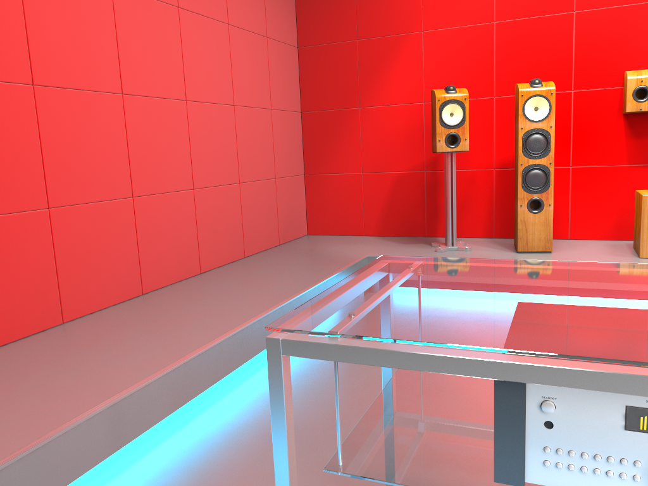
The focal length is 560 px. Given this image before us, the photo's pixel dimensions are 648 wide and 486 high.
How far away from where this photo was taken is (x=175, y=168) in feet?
10.1

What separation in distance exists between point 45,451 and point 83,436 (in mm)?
122

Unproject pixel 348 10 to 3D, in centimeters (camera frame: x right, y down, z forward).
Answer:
(19, -175, 423)

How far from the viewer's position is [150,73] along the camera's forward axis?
2894 mm

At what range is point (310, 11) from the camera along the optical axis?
4347 millimetres

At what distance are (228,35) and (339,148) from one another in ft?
4.20

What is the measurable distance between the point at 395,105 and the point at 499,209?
109 cm

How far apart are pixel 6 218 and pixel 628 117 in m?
3.58

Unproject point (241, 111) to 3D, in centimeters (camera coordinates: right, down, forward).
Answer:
(-54, -87, 370)

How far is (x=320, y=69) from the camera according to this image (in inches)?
173

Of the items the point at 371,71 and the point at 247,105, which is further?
the point at 371,71

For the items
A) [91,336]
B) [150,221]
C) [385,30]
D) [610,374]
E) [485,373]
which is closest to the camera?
[610,374]

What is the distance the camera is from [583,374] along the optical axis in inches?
25.1

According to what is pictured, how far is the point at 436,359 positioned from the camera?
2.31 feet

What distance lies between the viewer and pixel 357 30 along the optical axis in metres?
4.23

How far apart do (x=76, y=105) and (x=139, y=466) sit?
1.57 metres

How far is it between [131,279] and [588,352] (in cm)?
250

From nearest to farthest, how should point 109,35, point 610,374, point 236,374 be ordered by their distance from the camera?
point 610,374 → point 236,374 → point 109,35

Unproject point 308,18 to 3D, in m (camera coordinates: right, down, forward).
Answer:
(-0.12, -1.74, 4.36)

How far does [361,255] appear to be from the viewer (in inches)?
145

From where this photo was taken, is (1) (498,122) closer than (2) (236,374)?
No

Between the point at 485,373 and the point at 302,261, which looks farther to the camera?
the point at 302,261

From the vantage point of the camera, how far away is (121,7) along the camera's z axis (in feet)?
8.85
